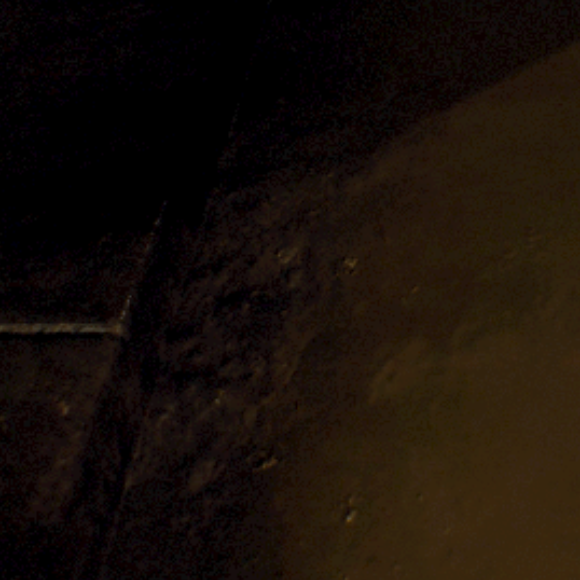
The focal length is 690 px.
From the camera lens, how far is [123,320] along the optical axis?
1000mm

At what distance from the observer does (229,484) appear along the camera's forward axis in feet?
3.07

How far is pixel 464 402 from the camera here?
0.90 m

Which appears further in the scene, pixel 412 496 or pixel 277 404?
pixel 277 404

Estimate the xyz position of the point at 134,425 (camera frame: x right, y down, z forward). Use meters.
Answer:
(-0.22, 0.19, 1.01)

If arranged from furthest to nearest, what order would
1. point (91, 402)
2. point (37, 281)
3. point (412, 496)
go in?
point (37, 281) → point (91, 402) → point (412, 496)

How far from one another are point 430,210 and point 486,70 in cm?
36

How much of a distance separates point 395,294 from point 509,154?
324mm

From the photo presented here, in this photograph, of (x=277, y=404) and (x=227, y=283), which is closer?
(x=277, y=404)

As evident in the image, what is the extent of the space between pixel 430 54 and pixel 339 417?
0.78 metres

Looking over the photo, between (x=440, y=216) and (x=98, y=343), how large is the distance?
0.55m

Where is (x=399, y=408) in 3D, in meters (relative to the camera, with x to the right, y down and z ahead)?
(0.15, 0.15, 0.92)

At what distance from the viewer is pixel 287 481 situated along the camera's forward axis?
91 centimetres

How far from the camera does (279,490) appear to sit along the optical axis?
0.91 meters

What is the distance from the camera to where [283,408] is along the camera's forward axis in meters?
0.97

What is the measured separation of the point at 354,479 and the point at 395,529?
8cm

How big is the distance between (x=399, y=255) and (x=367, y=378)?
0.21 metres

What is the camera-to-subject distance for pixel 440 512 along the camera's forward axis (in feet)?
2.72

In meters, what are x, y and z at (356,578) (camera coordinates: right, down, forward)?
(0.08, 0.32, 0.82)

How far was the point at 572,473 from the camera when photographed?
806mm

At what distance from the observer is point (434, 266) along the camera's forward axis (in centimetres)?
103

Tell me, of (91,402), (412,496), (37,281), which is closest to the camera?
(412,496)
